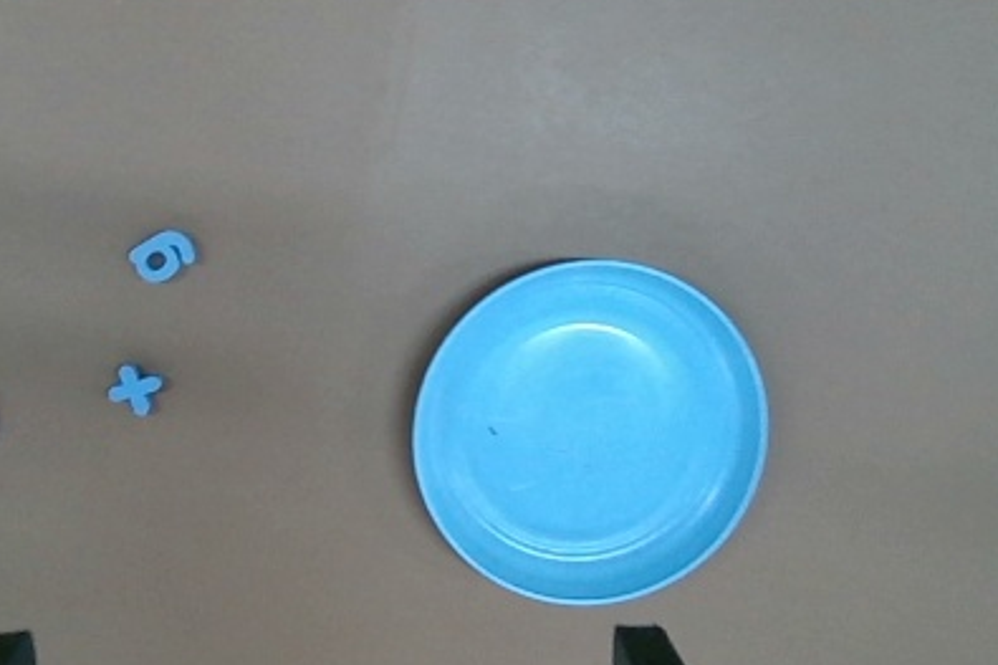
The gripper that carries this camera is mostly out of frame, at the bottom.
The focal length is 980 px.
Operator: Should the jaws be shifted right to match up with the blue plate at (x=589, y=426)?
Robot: Yes
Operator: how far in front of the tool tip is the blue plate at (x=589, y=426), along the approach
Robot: Around 0.393 meters
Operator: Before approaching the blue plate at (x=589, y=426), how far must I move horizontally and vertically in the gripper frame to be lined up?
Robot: 0.130 meters to the right, then 0.065 meters down
